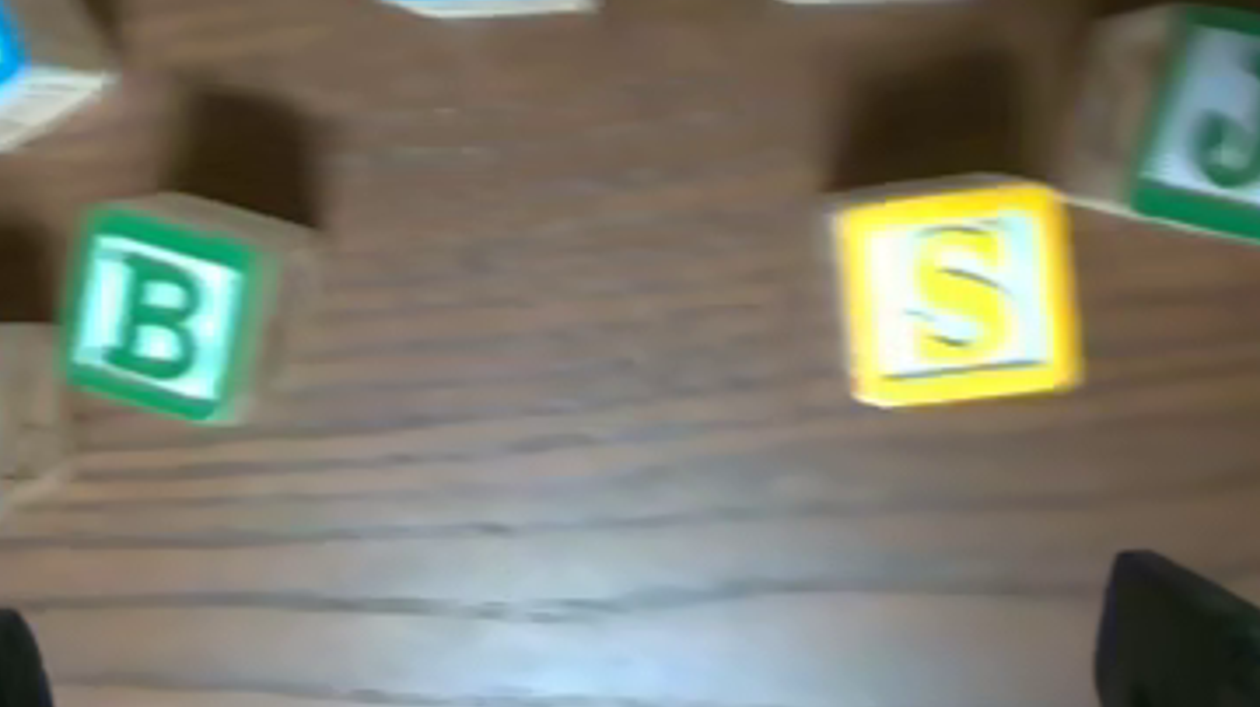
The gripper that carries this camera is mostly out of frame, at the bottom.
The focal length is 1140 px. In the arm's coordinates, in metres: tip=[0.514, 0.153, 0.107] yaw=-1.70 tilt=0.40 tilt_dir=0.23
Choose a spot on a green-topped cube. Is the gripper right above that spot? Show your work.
Green-topped cube: at (1230, 120)
Spot straight below the gripper: (630, 428)
Error right in the picture ≈ 0.084 m
Error up in the picture ≈ 0.052 m
Picture right, in the arm's axes = (cos(yaw), sin(yaw)) = (cos(-1.70), sin(-1.70)) = (-0.129, -0.992)
Picture up, in the arm's axes = (-sin(yaw), cos(yaw)) = (0.992, -0.129)
Move = error right × picture right + error up × picture up = 0.084 × (-0.129, -0.992) + 0.052 × (0.992, -0.129) = (0.041, -0.090) m
Target = tip + move = (0.514, 0.153) + (0.041, -0.090) = (0.555, 0.063) m
Distance to move = √(0.041² + (-0.090)²) = 0.099 m
Lined up (within 0.02 m)? 0.099 ≥ 0.02, so no
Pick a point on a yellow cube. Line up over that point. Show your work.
Yellow cube: at (957, 292)
Spot straight below the gripper: (630, 428)
Error right in the picture ≈ 0.049 m
Error up in the picture ≈ 0.028 m
Picture right, in the arm's axes = (cos(yaw), sin(yaw)) = (cos(-1.70), sin(-1.70)) = (-0.129, -0.992)
Picture up, in the arm's axes = (-sin(yaw), cos(yaw)) = (0.992, -0.129)
Move = error right × picture right + error up × picture up = 0.049 × (-0.129, -0.992) + 0.028 × (0.992, -0.129) = (0.021, -0.052) m
Target = tip + move = (0.514, 0.153) + (0.021, -0.052) = (0.535, 0.101) m
Distance to move = √(0.021² + (-0.052)²) = 0.056 m
Lined up to begin with (within 0.02 m)? 0.056 ≥ 0.02, so no
